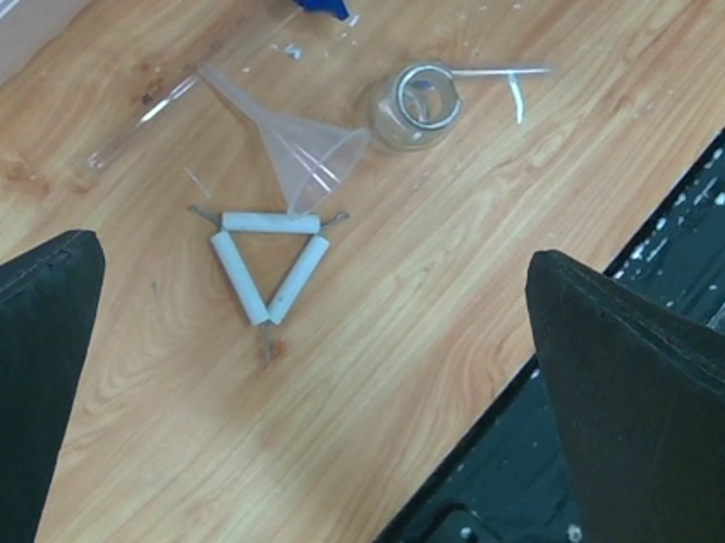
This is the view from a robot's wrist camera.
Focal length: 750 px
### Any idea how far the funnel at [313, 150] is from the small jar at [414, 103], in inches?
approximately 2.6 inches

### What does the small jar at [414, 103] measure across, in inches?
approximately 1.8 inches

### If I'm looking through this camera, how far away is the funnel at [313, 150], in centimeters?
approximately 41.8 centimeters

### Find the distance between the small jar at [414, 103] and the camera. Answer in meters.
approximately 0.389 meters

